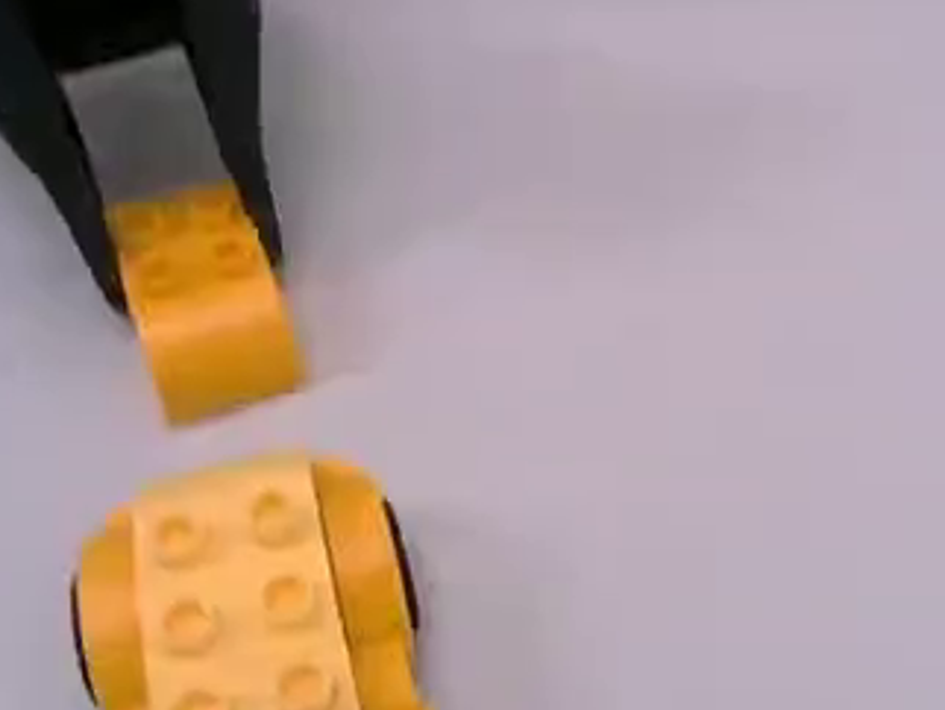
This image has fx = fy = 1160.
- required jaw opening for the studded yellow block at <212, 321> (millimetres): 31
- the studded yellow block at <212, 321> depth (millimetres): 252
